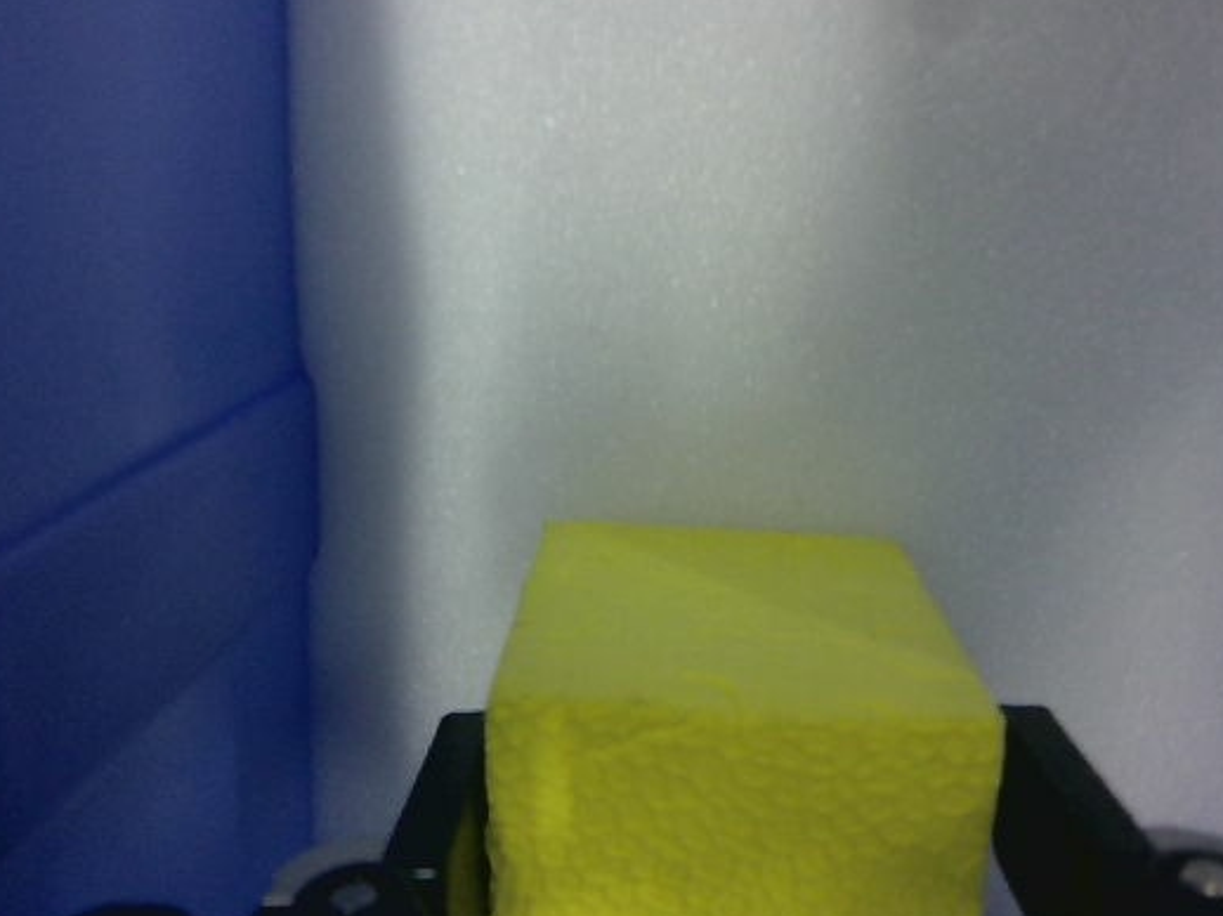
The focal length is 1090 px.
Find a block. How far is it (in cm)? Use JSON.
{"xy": [742, 740], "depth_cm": 12.8}
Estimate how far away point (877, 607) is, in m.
0.16
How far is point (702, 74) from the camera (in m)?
0.17
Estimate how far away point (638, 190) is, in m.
0.18
